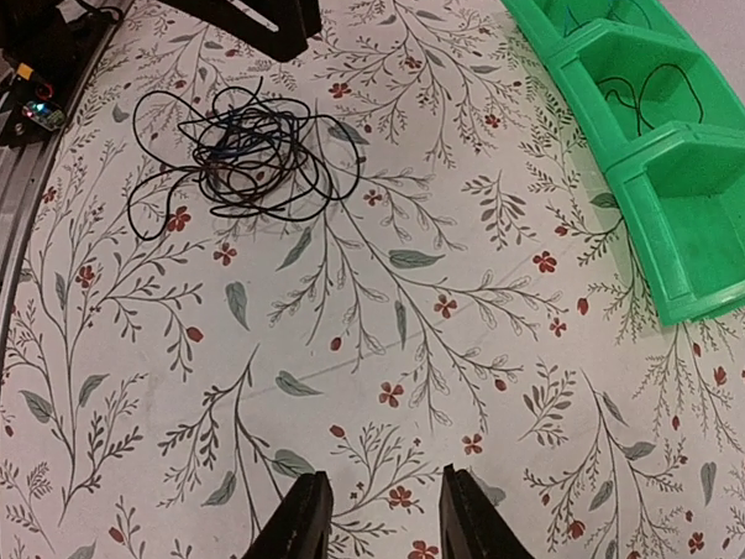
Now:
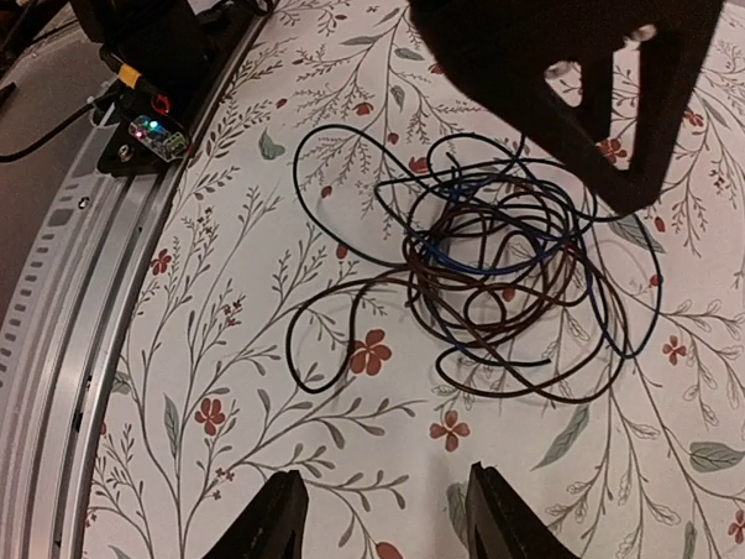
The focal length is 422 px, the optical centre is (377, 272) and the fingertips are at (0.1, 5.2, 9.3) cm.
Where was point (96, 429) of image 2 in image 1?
[8, 313]
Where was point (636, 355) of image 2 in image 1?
[342, 200]
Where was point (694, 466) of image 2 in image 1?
[394, 265]
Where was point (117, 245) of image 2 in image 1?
[18, 191]
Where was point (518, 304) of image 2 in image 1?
[265, 179]
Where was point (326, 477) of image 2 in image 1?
[155, 294]
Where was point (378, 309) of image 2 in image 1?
[183, 195]
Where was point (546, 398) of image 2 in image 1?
[282, 229]
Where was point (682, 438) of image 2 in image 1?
[382, 248]
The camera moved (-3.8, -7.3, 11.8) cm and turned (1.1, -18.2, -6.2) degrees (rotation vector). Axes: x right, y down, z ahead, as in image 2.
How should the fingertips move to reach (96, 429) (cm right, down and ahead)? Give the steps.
Match in image 1: (8, 313)
Lens distortion: too large to triangulate
Estimated depth ≈ 17.6 cm
Right of the camera ≈ -14.6 cm
Down from the camera ≈ 8.2 cm
Offset = (right, down, depth) − fingertips = (-14.6, 8.2, 17.6) − (0.1, 5.2, 9.3) = (-14.7, 3.0, 8.3) cm
Between the fingers? no
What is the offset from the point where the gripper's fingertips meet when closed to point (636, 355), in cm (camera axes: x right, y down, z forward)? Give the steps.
Match in image 1: (342, 200)
Lens distortion: too large to triangulate
Estimated depth ≈ 15.0 cm
Right of the camera ≈ 10.8 cm
Down from the camera ≈ 3.4 cm
Offset = (right, down, depth) − fingertips = (10.8, 3.4, 15.0) − (0.1, 5.2, 9.3) = (10.7, -1.8, 5.7) cm
Between the fingers? no
